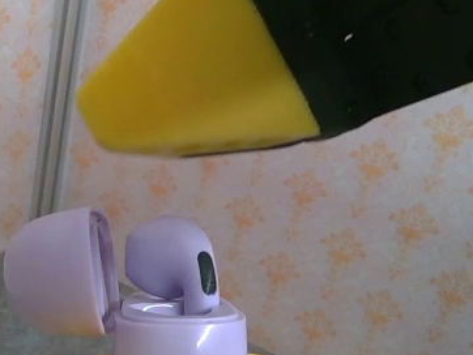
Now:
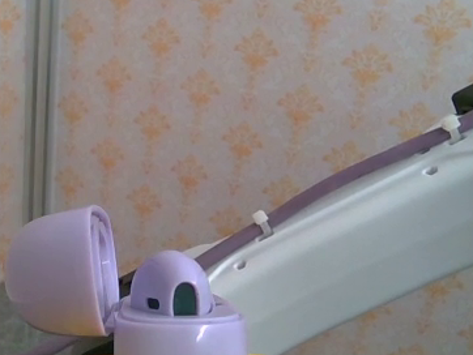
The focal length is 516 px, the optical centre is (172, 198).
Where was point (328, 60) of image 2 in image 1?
hidden
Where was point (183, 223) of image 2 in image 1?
[198, 208]
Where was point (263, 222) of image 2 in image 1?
moved
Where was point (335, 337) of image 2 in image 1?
[342, 337]
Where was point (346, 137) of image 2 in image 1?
[377, 135]
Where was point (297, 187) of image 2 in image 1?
[320, 181]
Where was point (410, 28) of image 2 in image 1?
hidden
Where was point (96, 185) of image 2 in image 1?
[111, 161]
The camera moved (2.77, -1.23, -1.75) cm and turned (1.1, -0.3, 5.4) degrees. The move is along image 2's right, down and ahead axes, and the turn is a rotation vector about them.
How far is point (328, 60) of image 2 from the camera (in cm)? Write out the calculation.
Match in image 1: hidden, so can't triangulate
Depth ≈ 64.0 cm
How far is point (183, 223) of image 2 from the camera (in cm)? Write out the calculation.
Match in image 1: (198, 208)
Lens distortion: small
With the camera's turn undone = (198, 208) rotated by (-1.1, 0.3, -5.4) degrees = (202, 215)
Parallax in x = 202 − 183 = 19 px
Pixels from centre = 202 − 172 = 30 px
Depth = (focal length × move right − pixels from centre × move ahead) / parallax = (516 × 2.77 − 30 × (-1.75)) / 19 = (1429.32 − (-52.5)) / 19 = 1481.82 / 19 = 78.0 cm
